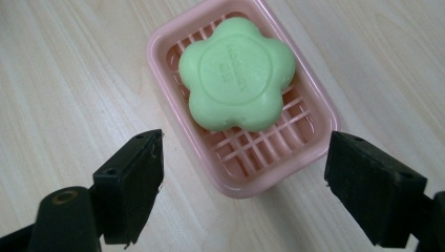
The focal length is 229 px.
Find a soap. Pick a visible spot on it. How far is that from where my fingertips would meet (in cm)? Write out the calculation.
Where the fingertips would meet: at (239, 143), depth: about 11.2 cm
Soap: at (235, 73), depth: about 11.7 cm
Ahead = object depth - fingertip depth = 11.7 - 11.2 = 0.5 cm
Right of the fingertips: about -0.2 cm
Down from the fingertips: about -3.5 cm
Straight-line distance = sqrt(ahead^2 + right^2 + down^2) = sqrt(0.5^2 + (-0.2)^2 + (-3.5)^2) = 3.5 cm
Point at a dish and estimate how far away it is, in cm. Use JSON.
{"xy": [156, 47], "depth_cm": 14.4}
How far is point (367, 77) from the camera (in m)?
0.161
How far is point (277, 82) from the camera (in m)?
0.120
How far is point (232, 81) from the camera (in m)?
0.117
